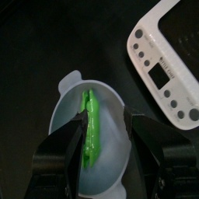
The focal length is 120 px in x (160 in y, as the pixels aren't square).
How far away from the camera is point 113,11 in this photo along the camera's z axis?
258mm

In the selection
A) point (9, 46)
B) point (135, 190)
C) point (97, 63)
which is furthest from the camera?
point (9, 46)

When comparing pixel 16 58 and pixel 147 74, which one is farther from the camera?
pixel 16 58

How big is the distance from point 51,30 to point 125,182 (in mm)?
280

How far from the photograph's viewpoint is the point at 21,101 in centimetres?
25.6

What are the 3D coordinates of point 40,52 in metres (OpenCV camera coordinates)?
(-0.134, -0.079, 0.274)

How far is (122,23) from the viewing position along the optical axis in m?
0.248

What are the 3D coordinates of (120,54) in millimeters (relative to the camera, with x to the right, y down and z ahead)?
(40, -63, 234)

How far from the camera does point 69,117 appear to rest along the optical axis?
20.6cm

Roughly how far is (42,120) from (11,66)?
0.447 ft

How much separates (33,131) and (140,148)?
20.8 cm

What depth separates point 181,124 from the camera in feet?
0.566

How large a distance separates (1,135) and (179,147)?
30.9cm

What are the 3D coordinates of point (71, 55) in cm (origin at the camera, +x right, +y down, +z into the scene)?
(-6.1, -6.8, 25.6)

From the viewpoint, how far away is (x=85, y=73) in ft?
0.787

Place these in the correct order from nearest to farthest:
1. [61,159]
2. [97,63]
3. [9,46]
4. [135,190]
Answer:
1. [61,159]
2. [135,190]
3. [97,63]
4. [9,46]

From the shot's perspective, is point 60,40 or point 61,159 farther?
point 60,40

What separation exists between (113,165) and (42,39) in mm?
253

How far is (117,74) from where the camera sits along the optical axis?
0.227 metres

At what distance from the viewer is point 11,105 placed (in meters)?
0.259

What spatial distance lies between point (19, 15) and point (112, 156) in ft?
1.135

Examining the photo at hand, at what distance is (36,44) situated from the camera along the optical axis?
11.10 inches

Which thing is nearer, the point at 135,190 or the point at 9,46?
the point at 135,190
